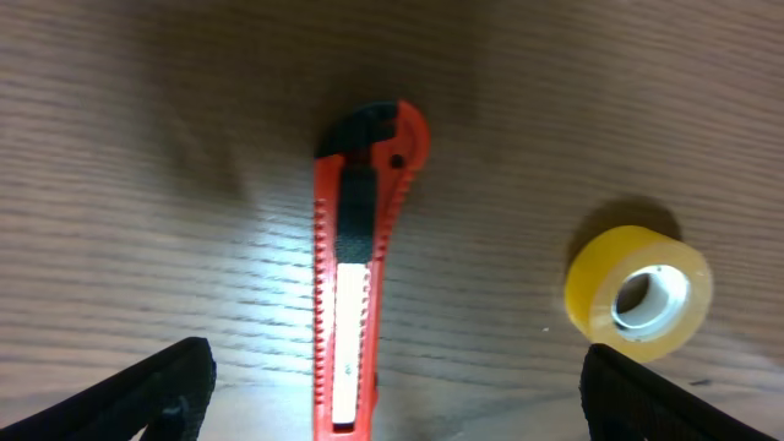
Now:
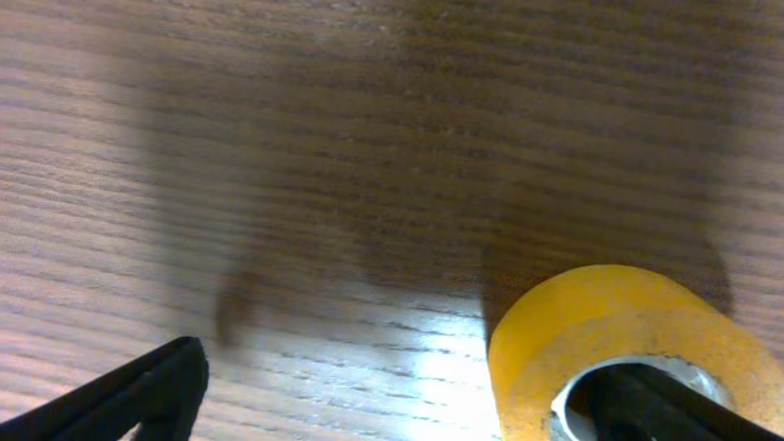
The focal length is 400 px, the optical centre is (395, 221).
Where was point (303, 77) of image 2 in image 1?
[493, 143]
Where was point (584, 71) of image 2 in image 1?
[626, 143]
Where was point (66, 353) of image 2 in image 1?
[307, 320]
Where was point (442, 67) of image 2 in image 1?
[563, 140]
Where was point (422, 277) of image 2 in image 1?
[540, 251]
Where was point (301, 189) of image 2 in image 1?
[483, 204]
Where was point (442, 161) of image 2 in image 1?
[558, 187]
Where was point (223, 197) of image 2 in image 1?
[437, 210]
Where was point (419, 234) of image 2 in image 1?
[541, 227]
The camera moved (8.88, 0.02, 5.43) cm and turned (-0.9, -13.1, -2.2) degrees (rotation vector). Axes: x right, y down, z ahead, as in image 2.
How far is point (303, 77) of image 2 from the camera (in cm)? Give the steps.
Match in image 1: (493, 143)
Lens distortion: small
Without the rotation = (493, 143) rotated by (0.9, 13.1, 2.2) degrees = (602, 135)
Parallax in x = 602 - 303 = 299 px
Pixels from centre = 602 - 395 = 207 px
Depth = (focal length * move right - pixels from centre * move ahead) / parallax = (400 * 8.88 - 207 * 5.43) / 299 = (3552 - 1124.01) / 299 = 2427.99 / 299 = 8.1 cm
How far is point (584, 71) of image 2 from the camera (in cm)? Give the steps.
Match in image 1: (626, 143)
Lens distortion: small
Without the rotation = (626, 143) rotated by (0.9, 13.1, 2.2) degrees = (774, 134)
Parallax in x = 774 - 584 = 190 px
Pixels from centre = 774 - 395 = 379 px
Depth = (focal length * move right - pixels from centre * move ahead) / parallax = (400 * 8.88 - 379 * 5.43) / 190 = (3552 - 2057.97) / 190 = 1494.03 / 190 = 7.9 cm
